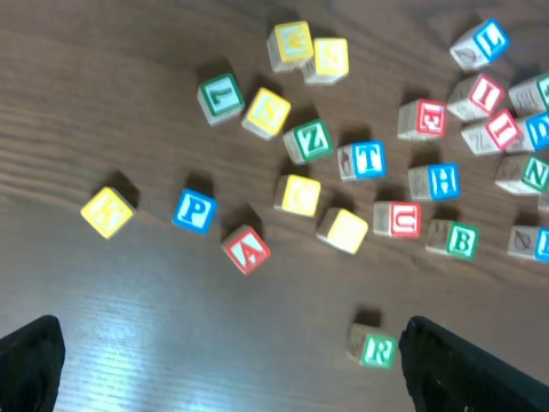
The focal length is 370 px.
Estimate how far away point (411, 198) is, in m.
0.37
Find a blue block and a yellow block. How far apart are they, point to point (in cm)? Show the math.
Blue block: pixel (195, 213), depth ≈ 31.0 cm
Yellow block: pixel (301, 188), depth ≈ 32.3 cm
Gap in the image plane ≈ 9.3 cm
Depth gap = 32.3 - 31.0 = 1.3 cm
Distance = sqrt(gap in the image plane^2 + depth gap^2) = sqrt(9.3^2 + 1.3^2) = 9.4 cm
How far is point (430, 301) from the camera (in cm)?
37.6
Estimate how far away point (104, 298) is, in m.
0.33
